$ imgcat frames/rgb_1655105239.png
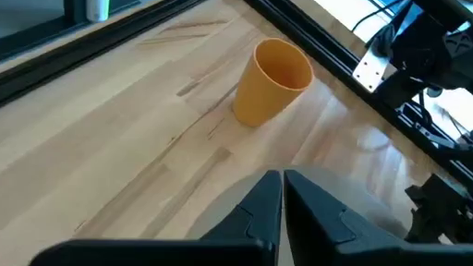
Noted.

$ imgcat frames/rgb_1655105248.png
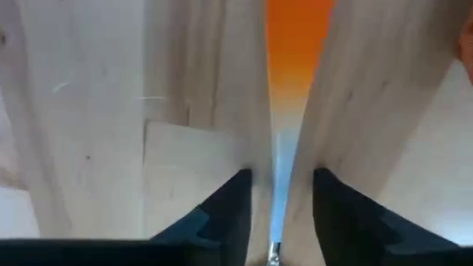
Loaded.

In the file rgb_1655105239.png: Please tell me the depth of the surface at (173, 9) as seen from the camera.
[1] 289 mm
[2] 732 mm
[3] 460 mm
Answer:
3
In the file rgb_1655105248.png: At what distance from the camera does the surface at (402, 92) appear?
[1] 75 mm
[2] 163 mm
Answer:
1
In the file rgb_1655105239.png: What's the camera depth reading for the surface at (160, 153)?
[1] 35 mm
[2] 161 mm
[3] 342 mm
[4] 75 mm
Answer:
3
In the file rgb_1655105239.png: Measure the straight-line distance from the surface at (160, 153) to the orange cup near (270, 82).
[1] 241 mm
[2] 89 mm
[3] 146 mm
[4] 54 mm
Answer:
3
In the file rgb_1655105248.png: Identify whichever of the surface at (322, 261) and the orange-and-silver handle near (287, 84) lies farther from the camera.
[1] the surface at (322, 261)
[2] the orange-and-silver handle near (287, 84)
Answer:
1
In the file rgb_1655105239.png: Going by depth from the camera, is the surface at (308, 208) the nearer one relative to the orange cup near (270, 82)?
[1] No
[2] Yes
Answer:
2
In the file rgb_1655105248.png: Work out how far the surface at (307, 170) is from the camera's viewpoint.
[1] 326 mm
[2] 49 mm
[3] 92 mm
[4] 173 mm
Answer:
3
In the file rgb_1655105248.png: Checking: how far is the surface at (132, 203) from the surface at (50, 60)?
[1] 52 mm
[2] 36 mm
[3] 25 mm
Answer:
1
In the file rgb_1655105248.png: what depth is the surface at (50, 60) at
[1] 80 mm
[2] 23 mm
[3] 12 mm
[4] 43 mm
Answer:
1
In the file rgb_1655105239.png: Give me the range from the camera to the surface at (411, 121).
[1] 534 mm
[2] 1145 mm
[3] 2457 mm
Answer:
1
